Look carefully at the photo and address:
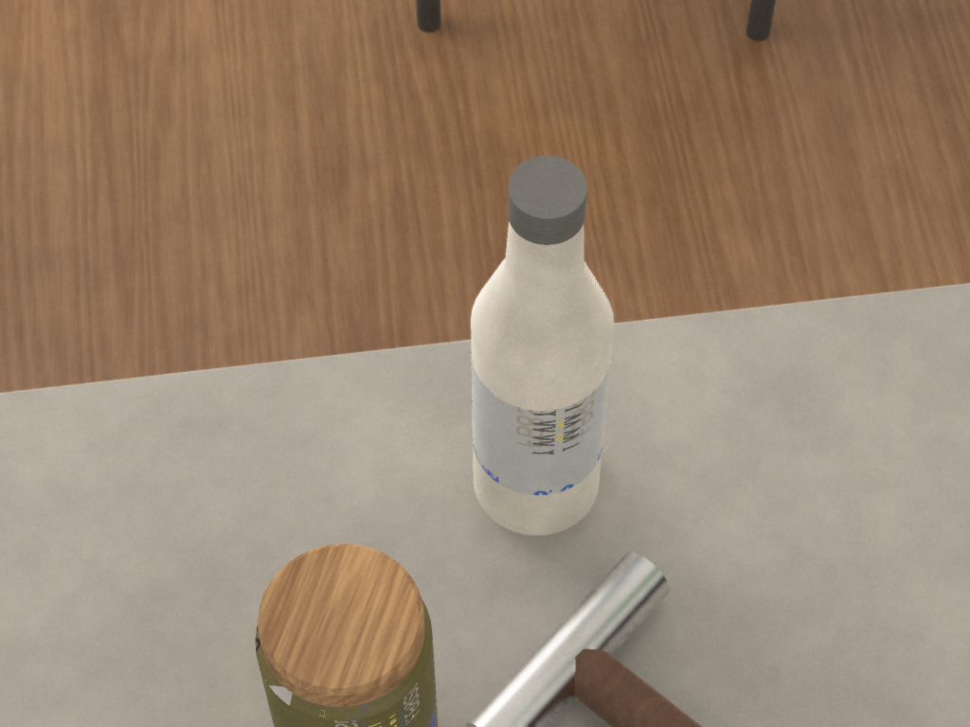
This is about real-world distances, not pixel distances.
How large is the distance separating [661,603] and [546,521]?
0.214ft

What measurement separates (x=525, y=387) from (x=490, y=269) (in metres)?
1.308

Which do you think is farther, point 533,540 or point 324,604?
point 533,540

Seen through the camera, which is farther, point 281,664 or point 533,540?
point 533,540

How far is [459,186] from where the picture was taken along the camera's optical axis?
7.181 ft

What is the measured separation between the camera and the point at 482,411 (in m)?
0.868

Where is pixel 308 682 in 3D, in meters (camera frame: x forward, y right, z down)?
(0.743, -0.066, 0.119)

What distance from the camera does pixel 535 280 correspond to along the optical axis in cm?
78.5

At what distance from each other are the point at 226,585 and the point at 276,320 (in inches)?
46.65

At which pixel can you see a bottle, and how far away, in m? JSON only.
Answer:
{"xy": [541, 360], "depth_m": 0.814}

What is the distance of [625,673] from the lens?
876mm

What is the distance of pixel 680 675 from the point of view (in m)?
0.900

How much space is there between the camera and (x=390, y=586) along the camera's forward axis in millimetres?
764

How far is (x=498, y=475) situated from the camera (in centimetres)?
90.1

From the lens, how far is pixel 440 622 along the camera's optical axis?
3.001 feet

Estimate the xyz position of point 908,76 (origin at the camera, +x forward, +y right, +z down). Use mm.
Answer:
(2270, 482, -327)

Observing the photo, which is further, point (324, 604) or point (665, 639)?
point (665, 639)

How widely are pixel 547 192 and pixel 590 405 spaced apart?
12.9cm
